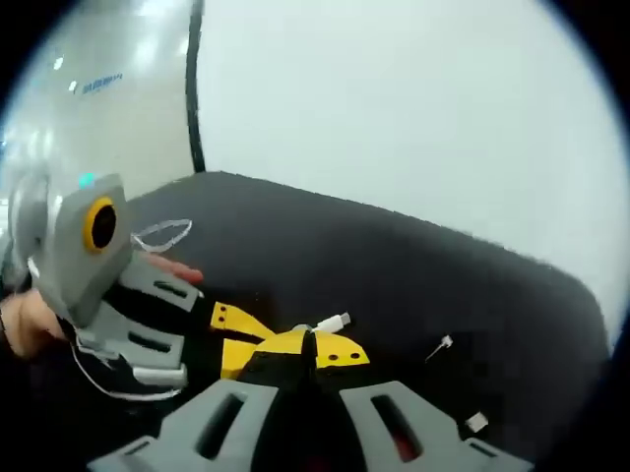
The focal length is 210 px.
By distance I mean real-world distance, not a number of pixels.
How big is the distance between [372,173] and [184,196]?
45.1cm

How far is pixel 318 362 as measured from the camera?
0.074 metres

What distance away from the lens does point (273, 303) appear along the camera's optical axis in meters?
0.160

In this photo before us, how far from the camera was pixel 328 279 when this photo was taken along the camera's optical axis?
0.596ft

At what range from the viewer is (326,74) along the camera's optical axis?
0.923 ft

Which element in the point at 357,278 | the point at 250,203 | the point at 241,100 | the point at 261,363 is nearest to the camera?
the point at 261,363

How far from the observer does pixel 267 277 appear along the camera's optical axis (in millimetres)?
189

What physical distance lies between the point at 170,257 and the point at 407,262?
0.279m

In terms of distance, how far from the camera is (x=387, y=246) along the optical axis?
222 millimetres

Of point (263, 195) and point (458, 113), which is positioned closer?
point (458, 113)

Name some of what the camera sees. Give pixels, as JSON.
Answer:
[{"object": "thin white wire", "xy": [332, 322]}]

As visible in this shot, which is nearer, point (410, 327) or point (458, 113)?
point (410, 327)

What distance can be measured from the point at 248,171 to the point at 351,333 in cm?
53.6

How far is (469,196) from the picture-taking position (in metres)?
0.217

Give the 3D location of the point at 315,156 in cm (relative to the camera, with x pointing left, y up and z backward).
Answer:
(-0.6, 15.1, -37.7)

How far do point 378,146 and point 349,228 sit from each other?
13.9cm

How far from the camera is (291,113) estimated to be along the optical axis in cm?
37.0

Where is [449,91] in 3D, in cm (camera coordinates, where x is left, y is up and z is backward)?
(-17.6, 18.5, -17.4)
